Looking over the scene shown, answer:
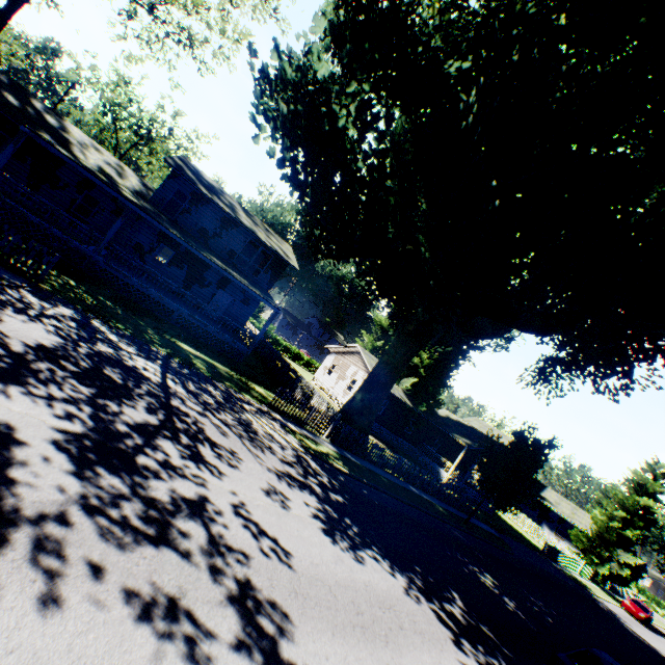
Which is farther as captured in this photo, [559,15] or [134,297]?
[134,297]

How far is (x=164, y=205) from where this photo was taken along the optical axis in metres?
22.7

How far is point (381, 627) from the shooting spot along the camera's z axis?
6.73 m

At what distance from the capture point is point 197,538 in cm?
574

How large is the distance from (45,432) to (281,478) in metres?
6.14

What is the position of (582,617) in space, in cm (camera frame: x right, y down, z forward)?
(1413, 1612, 1880)

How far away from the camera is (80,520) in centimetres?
466

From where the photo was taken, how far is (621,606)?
3369cm

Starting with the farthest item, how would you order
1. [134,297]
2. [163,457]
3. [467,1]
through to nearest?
1. [134,297]
2. [467,1]
3. [163,457]

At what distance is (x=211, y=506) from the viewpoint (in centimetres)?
677

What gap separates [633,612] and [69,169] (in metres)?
60.1

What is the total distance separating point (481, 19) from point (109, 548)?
851 inches

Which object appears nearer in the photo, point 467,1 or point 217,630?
point 217,630

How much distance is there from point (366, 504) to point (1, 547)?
1132cm

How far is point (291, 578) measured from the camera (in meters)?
6.33

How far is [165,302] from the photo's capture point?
64.3 feet

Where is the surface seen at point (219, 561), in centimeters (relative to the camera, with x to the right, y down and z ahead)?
(-189, 385, 558)

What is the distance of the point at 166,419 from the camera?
8.88 m

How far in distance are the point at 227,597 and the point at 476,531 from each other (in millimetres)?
21439

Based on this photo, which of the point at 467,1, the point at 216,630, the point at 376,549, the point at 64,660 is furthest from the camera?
the point at 467,1

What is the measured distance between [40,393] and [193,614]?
16.8ft

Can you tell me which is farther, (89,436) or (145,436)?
(145,436)

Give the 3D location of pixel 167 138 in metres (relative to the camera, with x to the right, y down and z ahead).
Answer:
(-25.49, -30.00, 51.47)
